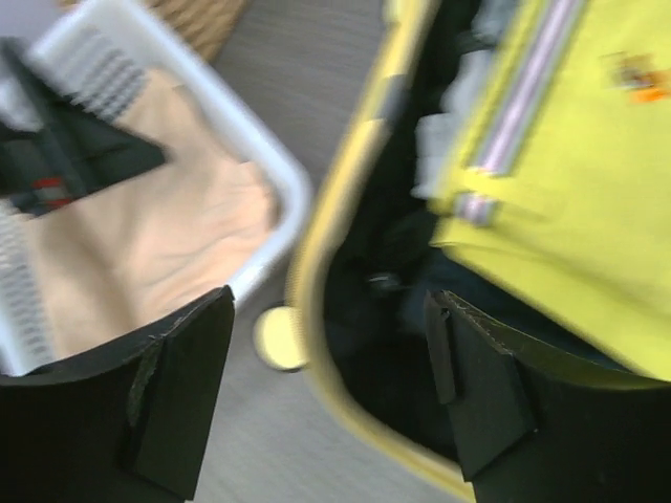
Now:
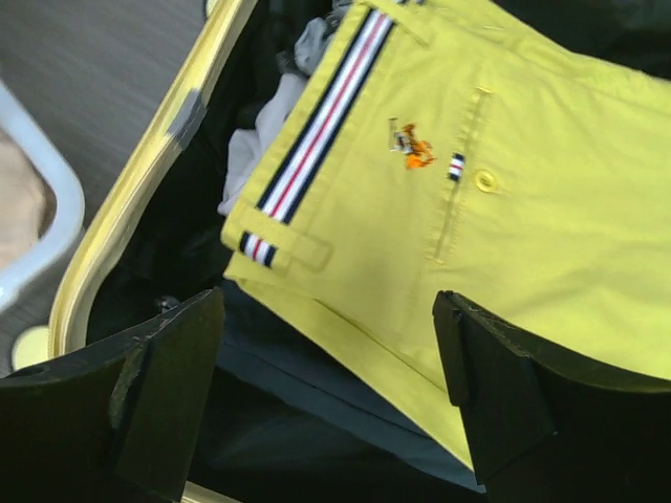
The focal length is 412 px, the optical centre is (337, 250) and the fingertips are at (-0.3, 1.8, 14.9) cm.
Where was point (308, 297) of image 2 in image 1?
[537, 256]
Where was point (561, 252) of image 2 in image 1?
out of view
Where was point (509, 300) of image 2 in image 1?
out of view
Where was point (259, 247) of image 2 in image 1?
[482, 206]
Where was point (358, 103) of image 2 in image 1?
[575, 46]
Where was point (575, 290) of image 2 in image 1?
out of view
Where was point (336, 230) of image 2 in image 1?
[566, 177]
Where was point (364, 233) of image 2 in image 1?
[599, 177]
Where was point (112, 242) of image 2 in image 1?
[337, 220]
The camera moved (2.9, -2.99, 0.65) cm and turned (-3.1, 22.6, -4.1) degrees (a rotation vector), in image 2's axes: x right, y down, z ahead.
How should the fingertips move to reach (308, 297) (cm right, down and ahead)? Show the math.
Match in image 1: (537, 256)
Lens distortion: small
Corrected for the turn = (537, 256) rotated by (3.1, -22.6, 4.1) degrees = (361, 241)
Parallax in y = 241 − 297 = -56 px
Pixels from centre = 241 − 250 = -9 px
Depth = (focal length × move down − pixels from centre × move ahead) ÷ parallax = (412 × (-2.99) − (-9) × 0.65) ÷ (-56) = (-1231.88 − (-5.85)) ÷ (-56) = -1226.03 ÷ (-56) = 21.9 cm
Right of the camera = (x − centre x) × depth ÷ focal length = (308 − 337) × 21.9 ÷ 412 = -1.5 cm
Down from the camera = (y − centre y) × depth ÷ focal length = (297 − 250) × 21.9 ÷ 412 = 2.5 cm
Offset = (right, down, depth) − fingertips = (-1.5, 2.5, 21.9) − (-0.3, 1.8, 14.9) = (-1.2, 0.7, 7.0) cm
Would the fingertips close on that exact spot? no
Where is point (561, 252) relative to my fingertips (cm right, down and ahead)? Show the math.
Match in image 1: out of view, so can't triangulate
Depth by eye ≈ 23.9 cm
Right of the camera = (x − centre x) × depth ÷ focal length = (561 − 337) × 23.9 ÷ 412 = 13.0 cm
Down from the camera = (y − centre y) × depth ÷ focal length = (252 − 250) × 23.9 ÷ 412 = 0.1 cm
Offset = (right, down, depth) − fingertips = (13.0, 0.1, 23.9) − (-0.3, 1.8, 14.9) = (13.3, -1.7, 9.0) cm
Would the fingertips close on that exact spot? no
